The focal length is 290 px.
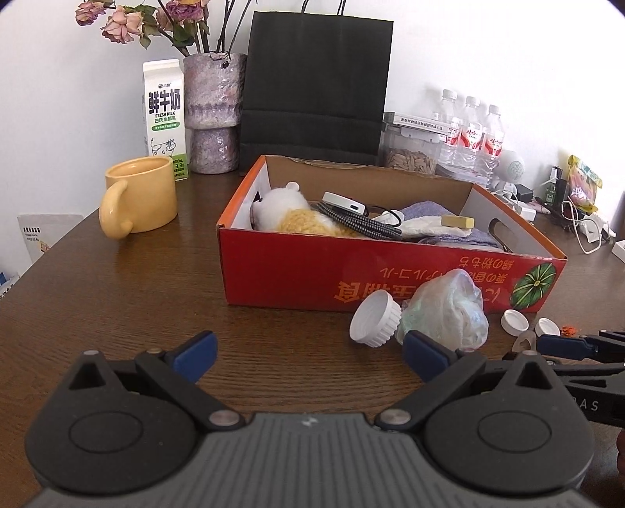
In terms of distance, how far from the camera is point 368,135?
48.7 cm

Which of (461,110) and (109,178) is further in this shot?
(461,110)

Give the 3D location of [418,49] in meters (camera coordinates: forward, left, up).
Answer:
(0.479, -0.235, 0.461)

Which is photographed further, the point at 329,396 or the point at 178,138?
the point at 178,138

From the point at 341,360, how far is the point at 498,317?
16.9 centimetres

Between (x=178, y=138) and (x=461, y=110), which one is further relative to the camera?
(x=461, y=110)

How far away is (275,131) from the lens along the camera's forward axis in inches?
19.41

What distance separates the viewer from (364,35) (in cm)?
39.1

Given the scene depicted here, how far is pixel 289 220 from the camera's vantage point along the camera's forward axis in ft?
0.798

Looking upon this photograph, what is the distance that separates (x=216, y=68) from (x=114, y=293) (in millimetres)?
416

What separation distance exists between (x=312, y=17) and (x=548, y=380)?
57.5 centimetres

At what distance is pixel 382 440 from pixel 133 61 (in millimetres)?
790

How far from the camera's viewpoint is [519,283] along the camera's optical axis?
0.730ft

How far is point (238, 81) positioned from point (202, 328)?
45.8cm

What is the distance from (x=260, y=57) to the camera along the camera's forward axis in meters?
0.421

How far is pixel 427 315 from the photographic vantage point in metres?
0.177

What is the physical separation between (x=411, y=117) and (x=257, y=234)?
368 mm

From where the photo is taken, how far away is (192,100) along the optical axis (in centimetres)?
44.2

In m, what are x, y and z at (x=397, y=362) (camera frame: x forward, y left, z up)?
(0.196, -0.063, -0.073)

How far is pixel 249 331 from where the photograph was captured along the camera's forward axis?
0.212 m

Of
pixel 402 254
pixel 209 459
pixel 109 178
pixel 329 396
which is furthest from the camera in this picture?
pixel 109 178

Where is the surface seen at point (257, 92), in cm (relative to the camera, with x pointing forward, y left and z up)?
(45.5, 9.6, 30.2)

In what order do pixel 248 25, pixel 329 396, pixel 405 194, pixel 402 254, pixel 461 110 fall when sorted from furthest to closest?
1. pixel 461 110
2. pixel 248 25
3. pixel 405 194
4. pixel 402 254
5. pixel 329 396
